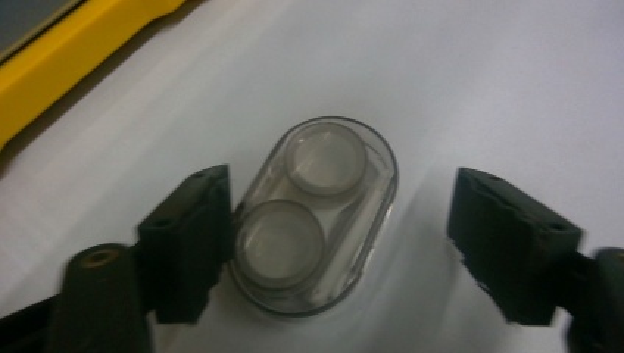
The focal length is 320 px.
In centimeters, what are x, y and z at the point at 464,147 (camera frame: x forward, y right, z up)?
(12.0, 5.7, 1.1)

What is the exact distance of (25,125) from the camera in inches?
4.75

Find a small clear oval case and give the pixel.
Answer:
(315, 215)

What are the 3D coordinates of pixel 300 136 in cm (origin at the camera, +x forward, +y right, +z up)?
(10.4, -0.4, 1.3)

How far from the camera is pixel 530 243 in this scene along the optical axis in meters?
0.06

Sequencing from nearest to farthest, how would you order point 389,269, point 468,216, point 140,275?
point 140,275 < point 468,216 < point 389,269

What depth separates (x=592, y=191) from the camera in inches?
4.37

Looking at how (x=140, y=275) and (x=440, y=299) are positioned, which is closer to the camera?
(x=140, y=275)

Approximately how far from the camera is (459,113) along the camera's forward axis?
4.95 inches

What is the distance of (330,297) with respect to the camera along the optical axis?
97mm

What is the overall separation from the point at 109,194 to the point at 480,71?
0.16 meters

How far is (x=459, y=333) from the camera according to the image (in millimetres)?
95

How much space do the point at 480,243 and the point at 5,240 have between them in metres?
0.15

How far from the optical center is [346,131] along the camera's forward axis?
0.10 meters

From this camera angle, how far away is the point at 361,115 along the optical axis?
0.13 meters

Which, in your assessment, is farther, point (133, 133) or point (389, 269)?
point (133, 133)

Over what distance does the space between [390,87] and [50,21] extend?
0.13 metres
